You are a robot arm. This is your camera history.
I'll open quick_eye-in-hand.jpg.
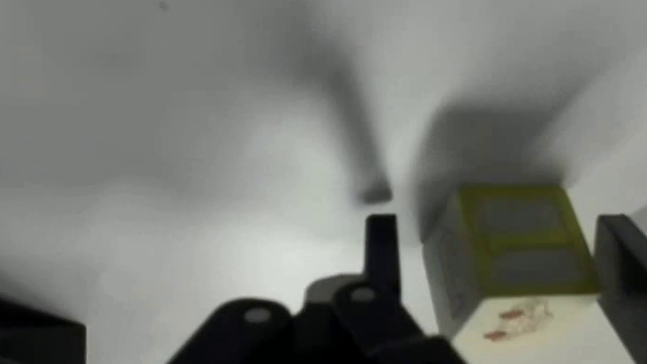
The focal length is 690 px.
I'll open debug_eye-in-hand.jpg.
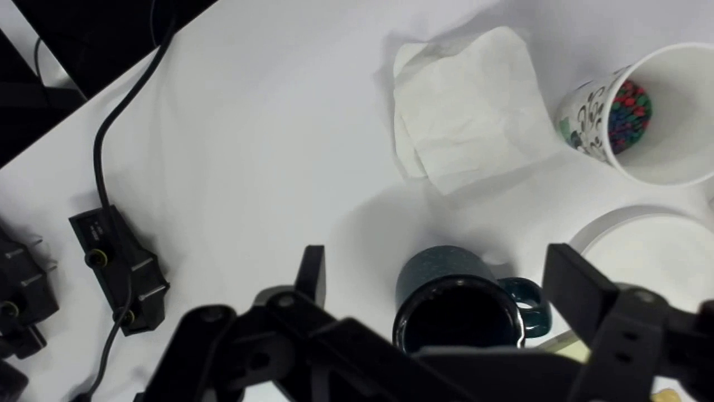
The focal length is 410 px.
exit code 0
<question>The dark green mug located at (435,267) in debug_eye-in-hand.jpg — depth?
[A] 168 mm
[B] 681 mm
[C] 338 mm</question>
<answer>C</answer>
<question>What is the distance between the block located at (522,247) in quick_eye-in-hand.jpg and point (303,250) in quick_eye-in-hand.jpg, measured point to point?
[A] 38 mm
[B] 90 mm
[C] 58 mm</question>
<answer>C</answer>
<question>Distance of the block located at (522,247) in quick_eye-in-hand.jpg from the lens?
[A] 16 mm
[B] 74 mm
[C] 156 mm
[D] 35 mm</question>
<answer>C</answer>
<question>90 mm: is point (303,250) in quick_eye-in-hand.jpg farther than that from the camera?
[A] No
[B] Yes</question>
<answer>B</answer>
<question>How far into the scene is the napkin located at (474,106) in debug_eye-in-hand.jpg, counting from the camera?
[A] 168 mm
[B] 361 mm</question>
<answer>B</answer>
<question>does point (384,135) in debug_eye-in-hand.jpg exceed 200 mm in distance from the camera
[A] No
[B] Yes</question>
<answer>B</answer>
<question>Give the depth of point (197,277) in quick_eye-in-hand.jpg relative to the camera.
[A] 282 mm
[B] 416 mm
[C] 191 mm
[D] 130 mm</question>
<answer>C</answer>
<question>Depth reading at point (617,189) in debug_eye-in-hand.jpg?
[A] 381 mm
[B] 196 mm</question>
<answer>A</answer>
